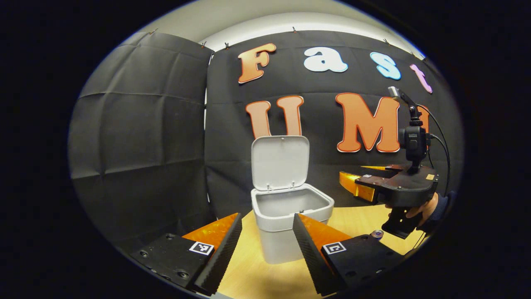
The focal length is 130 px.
Could you tell me the width of the white lid, in inches? Roughly is fine. Don't use digits. nine inches
Range to the white plastic bin, in inches? Roughly is fine. Don't use digits. twenty inches
Guess how far the white lid is from the lens. Use inches. Roughly is fine. Don't use digits. nineteen inches
Measure how far the white lid seen at column 279, row 152 and the white plastic bin seen at column 284, row 196 are from each other. Use inches. Roughly is fine. Don't use digits. eight inches
